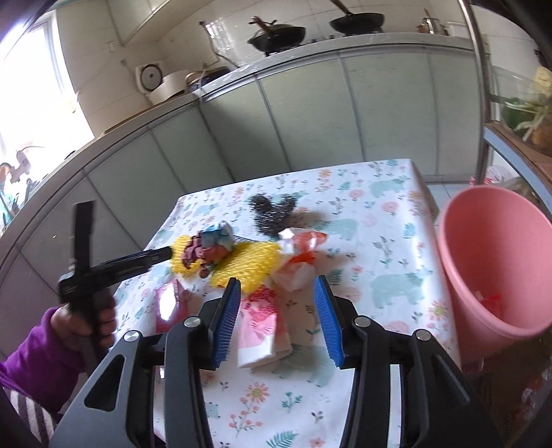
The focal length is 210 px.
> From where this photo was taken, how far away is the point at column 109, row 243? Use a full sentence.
Judging by eye, the point at column 109, row 243 is 57.1 centimeters from the camera.
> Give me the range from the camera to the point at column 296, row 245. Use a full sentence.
The camera is separated from the point at column 296, row 245 by 22.0 centimeters.
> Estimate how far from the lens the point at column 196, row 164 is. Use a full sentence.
From the lens, the point at column 196, row 164 is about 98.8 centimeters away.
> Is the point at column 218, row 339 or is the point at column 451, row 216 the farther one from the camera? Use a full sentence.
Between the point at column 218, row 339 and the point at column 451, row 216, the object deeper in the scene is the point at column 451, row 216.
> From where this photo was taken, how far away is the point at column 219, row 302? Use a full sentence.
Relative to the camera, the point at column 219, row 302 sits at a depth of 9.5 centimeters.
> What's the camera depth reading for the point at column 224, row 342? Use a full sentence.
Seen from the camera, the point at column 224, row 342 lies at a depth of 7.9 centimeters.
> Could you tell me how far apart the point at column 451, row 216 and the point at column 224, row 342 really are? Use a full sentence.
The actual distance between the point at column 451, row 216 and the point at column 224, row 342 is close to 27.5 centimeters.
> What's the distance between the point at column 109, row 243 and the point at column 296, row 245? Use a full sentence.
The vector from the point at column 109, row 243 to the point at column 296, row 245 has a length of 70.0 centimeters.
